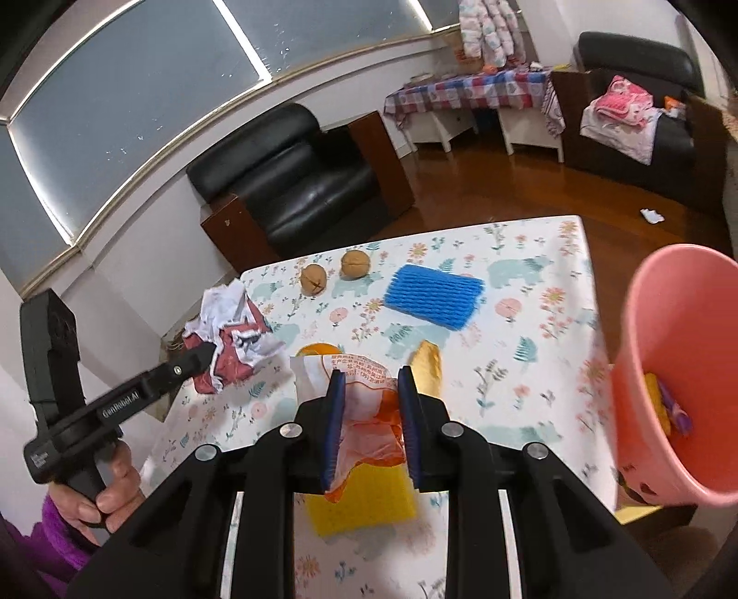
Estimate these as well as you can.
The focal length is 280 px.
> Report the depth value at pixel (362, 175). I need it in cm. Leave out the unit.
115.0
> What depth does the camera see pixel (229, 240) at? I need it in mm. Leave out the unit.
968
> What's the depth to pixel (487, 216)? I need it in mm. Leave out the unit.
1139
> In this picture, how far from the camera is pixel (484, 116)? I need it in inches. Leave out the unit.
67.7
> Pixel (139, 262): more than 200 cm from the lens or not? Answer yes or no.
No
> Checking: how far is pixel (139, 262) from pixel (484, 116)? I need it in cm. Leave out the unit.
261.8
